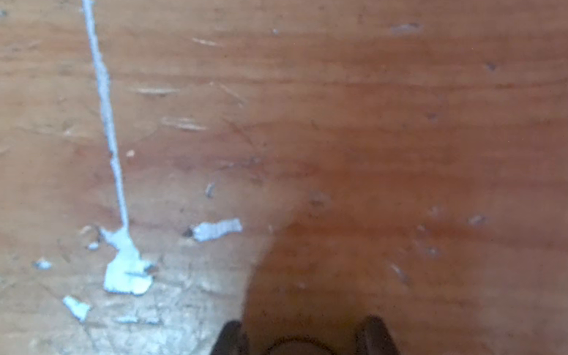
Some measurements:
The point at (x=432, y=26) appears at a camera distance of 0.087 m.
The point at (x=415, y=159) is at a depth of 0.095 m.
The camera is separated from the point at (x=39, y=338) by 0.117 m.
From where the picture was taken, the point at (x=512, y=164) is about 0.092 m away.
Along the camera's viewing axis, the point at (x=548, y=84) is 0.087 m out.
